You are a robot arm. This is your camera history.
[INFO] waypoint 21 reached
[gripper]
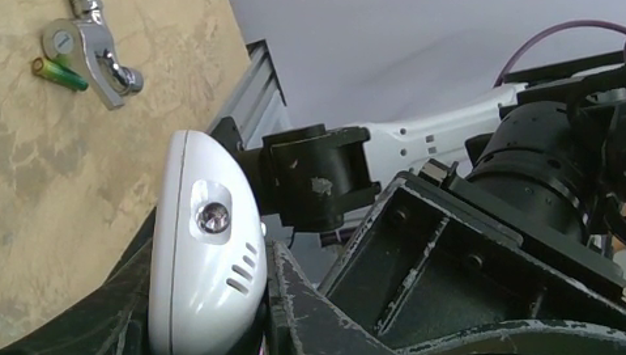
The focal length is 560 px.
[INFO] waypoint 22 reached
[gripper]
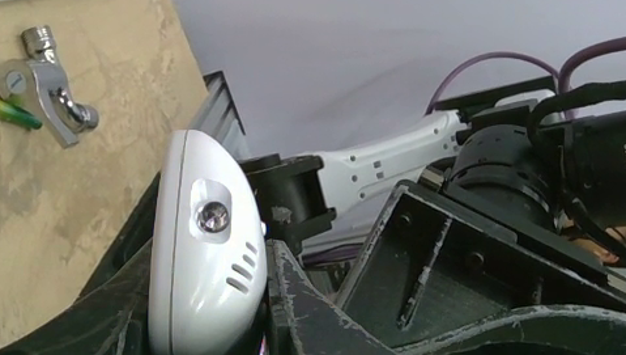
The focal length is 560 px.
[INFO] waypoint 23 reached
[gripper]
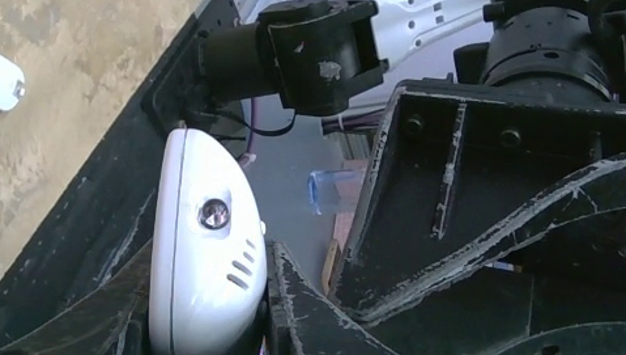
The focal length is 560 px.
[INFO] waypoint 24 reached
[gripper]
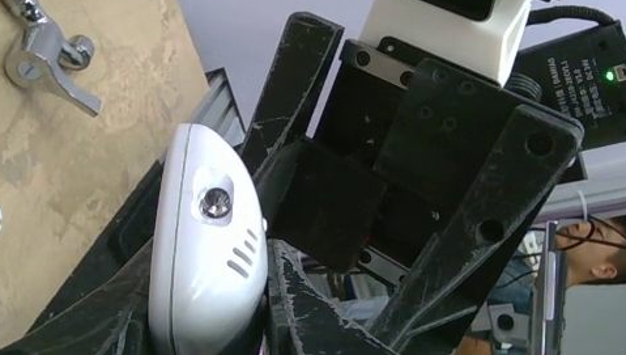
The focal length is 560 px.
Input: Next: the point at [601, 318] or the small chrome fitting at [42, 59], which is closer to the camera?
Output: The closer one is the small chrome fitting at [42, 59].
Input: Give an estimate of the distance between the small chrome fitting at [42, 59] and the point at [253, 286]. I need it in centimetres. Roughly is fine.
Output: Roughly 30 cm.
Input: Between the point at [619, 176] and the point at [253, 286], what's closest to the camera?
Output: I'd say the point at [253, 286].
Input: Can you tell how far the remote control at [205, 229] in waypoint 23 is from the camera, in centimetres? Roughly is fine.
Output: 9 cm or so.
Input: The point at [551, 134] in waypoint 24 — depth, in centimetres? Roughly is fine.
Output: It's roughly 19 cm from the lens.
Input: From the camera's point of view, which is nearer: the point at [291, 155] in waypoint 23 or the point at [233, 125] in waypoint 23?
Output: The point at [233, 125] in waypoint 23 is closer to the camera.
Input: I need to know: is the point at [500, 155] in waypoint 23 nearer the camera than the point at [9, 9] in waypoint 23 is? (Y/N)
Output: Y.
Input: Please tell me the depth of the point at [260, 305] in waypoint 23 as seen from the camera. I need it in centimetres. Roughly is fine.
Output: The depth is 10 cm.
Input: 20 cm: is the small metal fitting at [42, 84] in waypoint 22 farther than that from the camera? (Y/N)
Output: Y.
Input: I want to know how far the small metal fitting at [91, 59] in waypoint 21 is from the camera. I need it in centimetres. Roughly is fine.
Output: I'd estimate 34 cm.
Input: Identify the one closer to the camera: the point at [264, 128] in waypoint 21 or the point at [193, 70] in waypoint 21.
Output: The point at [193, 70] in waypoint 21, it seems.
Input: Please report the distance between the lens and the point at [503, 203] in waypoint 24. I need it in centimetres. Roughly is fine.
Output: Roughly 19 cm from the viewpoint.
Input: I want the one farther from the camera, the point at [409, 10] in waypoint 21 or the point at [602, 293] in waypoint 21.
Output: The point at [409, 10] in waypoint 21, by depth.
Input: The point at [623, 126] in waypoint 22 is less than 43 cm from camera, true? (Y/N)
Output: Y.
